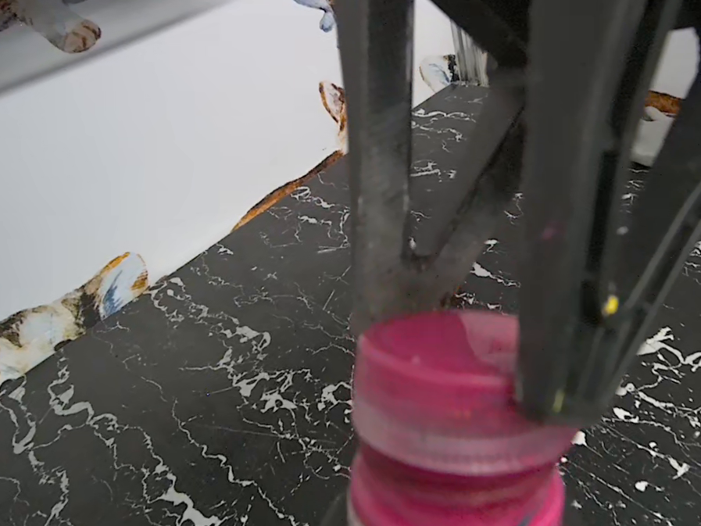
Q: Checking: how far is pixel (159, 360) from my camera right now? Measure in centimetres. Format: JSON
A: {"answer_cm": 58.2}
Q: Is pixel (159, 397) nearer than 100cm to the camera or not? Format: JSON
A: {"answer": true}
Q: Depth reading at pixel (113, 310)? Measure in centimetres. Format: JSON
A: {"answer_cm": 71.4}
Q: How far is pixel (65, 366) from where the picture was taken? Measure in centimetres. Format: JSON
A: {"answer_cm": 62.0}
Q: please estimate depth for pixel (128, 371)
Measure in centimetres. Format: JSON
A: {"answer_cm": 58.3}
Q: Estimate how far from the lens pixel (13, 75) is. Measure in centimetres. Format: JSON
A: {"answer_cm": 59.6}
